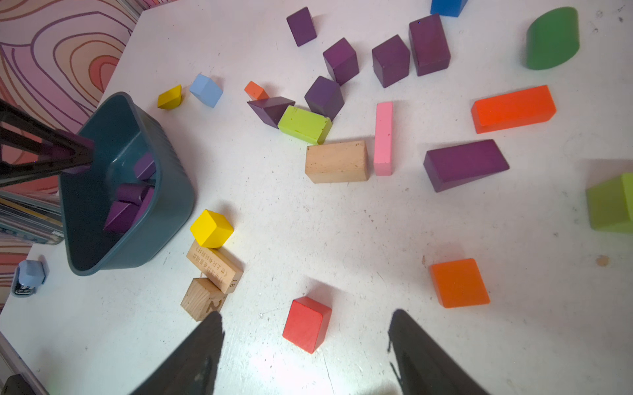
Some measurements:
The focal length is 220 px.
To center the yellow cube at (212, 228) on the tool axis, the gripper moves 11 cm left and 6 cm down.
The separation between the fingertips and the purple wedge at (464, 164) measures 18 cm.
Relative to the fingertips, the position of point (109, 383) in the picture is lower.
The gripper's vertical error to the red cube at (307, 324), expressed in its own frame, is 9 cm down.
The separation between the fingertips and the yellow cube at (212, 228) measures 19 cm.
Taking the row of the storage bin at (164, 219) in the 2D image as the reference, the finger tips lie below it.
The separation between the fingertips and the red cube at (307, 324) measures 11 cm.
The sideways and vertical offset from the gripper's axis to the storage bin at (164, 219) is 18 cm left and 6 cm down.
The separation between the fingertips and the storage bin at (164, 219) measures 25 cm.
